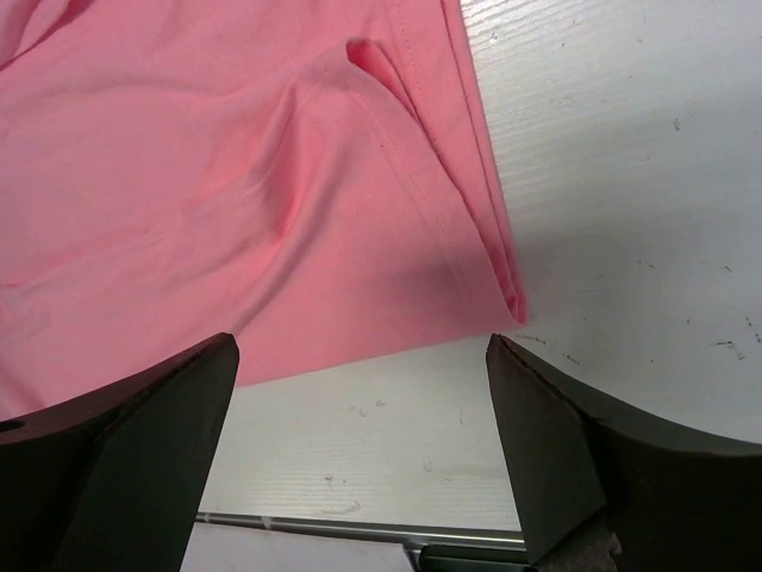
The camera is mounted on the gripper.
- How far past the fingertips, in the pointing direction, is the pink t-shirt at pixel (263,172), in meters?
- Roughly 0.118 m
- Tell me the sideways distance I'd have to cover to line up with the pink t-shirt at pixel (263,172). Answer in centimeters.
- 5.5 cm left
